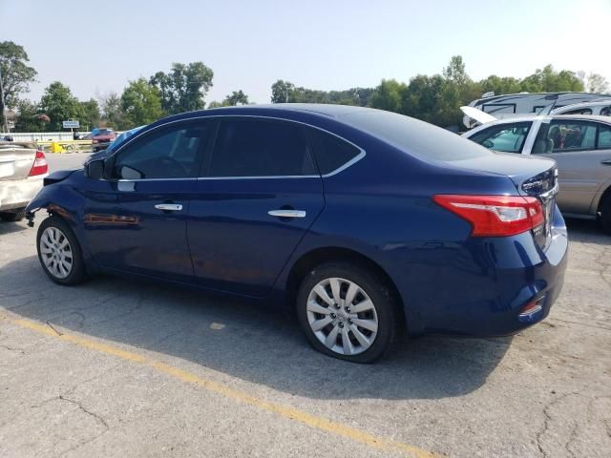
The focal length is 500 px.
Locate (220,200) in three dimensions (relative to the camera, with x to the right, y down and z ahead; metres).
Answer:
(-0.64, -0.21, 3.72)

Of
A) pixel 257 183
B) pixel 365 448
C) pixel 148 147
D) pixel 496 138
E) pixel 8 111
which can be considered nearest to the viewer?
pixel 365 448

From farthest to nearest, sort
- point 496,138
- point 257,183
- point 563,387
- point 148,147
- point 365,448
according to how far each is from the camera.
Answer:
point 496,138, point 148,147, point 257,183, point 563,387, point 365,448

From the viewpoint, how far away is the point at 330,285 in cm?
331

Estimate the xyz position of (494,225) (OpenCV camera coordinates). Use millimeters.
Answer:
(1049, -19, 2781)

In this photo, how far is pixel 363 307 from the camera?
3.21 m

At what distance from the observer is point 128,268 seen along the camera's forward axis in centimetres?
441

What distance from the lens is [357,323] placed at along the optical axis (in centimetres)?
325

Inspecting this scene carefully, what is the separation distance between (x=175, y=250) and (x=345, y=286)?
1.51 meters

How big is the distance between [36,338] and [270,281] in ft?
6.18

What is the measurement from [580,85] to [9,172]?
7246 centimetres

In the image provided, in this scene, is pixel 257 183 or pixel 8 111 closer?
pixel 257 183

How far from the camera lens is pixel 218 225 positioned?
3713 millimetres

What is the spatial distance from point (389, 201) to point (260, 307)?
53.9 inches

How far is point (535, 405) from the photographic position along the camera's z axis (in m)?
2.80

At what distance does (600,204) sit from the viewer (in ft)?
22.0

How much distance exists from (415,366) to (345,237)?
3.25 ft

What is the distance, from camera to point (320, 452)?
8.08ft

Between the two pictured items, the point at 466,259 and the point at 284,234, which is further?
the point at 284,234

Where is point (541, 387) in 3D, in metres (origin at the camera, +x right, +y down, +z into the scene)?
(1.41, 0.95, 2.97)

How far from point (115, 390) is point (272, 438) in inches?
43.3

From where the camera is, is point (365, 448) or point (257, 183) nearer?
point (365, 448)

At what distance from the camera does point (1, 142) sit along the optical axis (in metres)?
7.68
